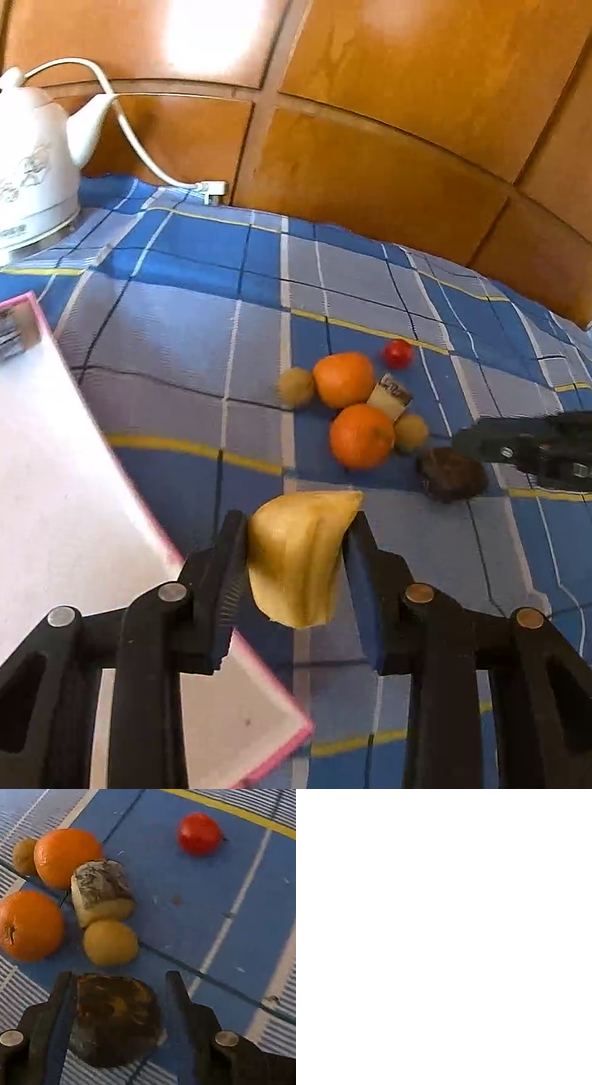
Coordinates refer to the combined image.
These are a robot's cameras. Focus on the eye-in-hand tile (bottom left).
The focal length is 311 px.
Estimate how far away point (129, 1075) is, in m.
0.14
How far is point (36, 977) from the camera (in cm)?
17.4
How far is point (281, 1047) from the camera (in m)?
0.13
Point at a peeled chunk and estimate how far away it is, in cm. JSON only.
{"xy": [102, 891], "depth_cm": 15.7}
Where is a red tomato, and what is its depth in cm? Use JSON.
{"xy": [199, 833], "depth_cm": 17.4}
